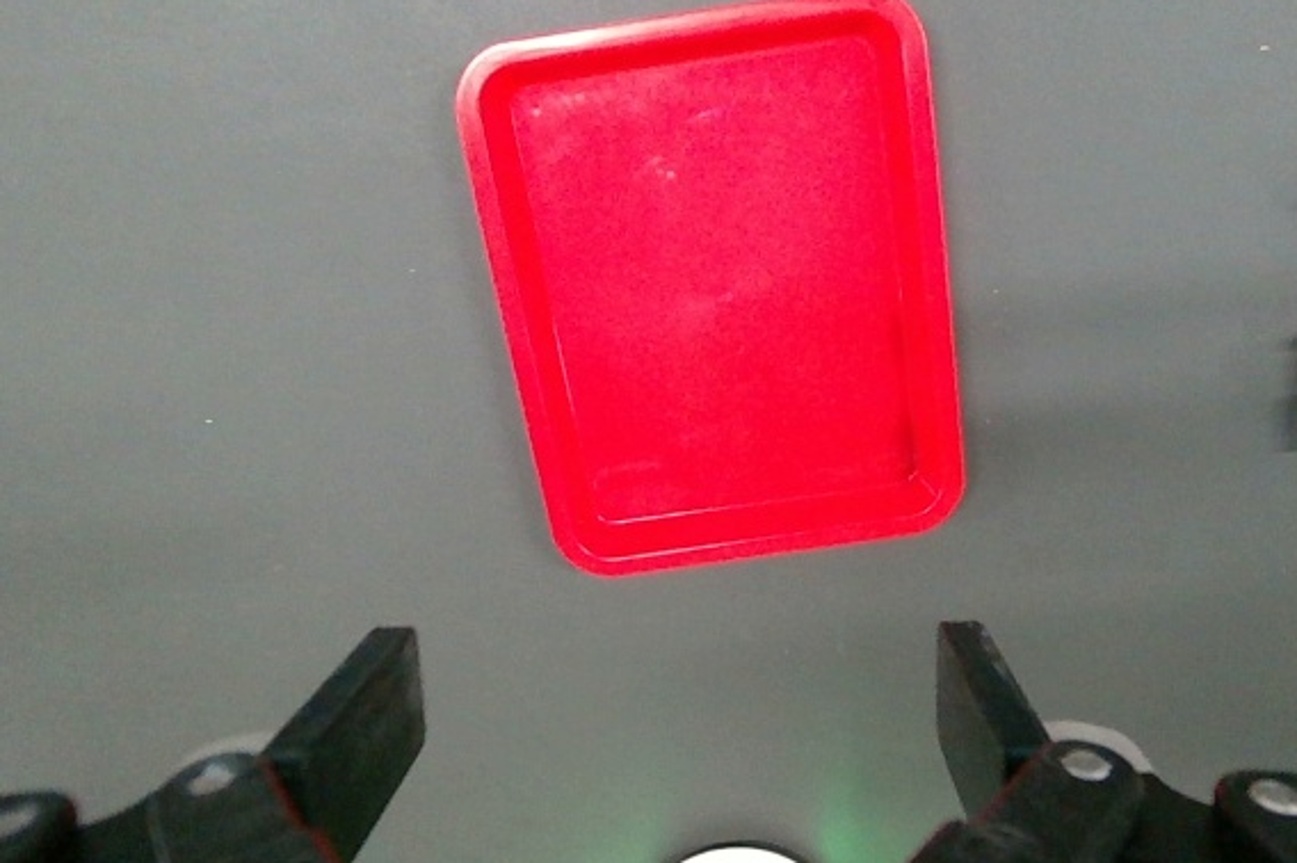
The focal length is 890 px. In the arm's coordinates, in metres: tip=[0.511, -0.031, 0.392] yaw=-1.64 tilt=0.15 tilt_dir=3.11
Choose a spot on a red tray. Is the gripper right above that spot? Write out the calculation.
Red tray: pixel (720, 279)
Spot straight below the gripper: (716, 293)
Offset right in the image ~ 0.002 m
Offset up in the image ~ 0.009 m
Image right, in the arm's axes = (cos(yaw), sin(yaw)) = (cos(-1.64), sin(-1.64)) = (-0.069, -0.998)
Image up, in the arm's axes = (-sin(yaw), cos(yaw)) = (0.998, -0.069)
Move = offset right * image right + offset up * image up = 0.002 * (-0.069, -0.998) + 0.009 * (0.998, -0.069) = (0.009, -0.003) m
New position = tip + move = (0.511, -0.031) + (0.009, -0.003) = (0.520, -0.034) m
Length of the move = sqrt(0.009**2 + (-0.003)**2) = 0.009 m
Lined up (within 0.02 m)? 0.009 < 0.02, so yes
